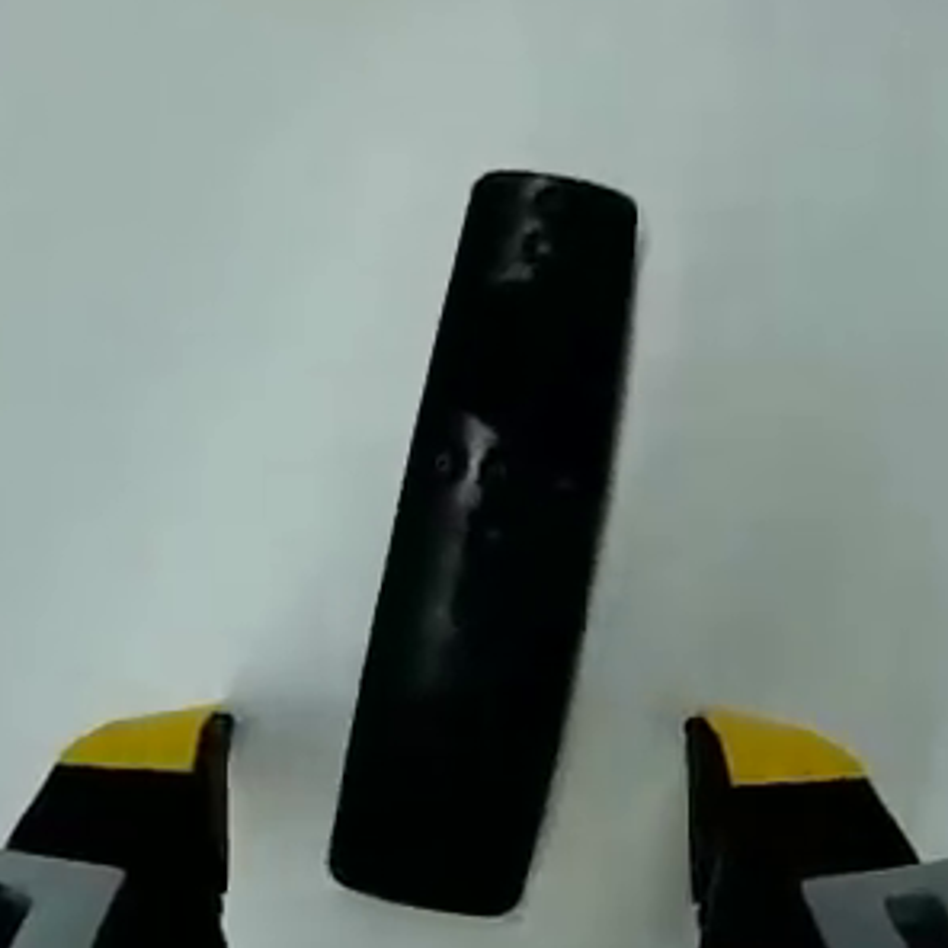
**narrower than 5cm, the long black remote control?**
Yep

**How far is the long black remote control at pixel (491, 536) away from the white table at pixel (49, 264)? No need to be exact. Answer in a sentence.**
The vector from the long black remote control to the white table has a length of 14cm.

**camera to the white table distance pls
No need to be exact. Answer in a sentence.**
The camera sees the white table at a depth of 16cm.

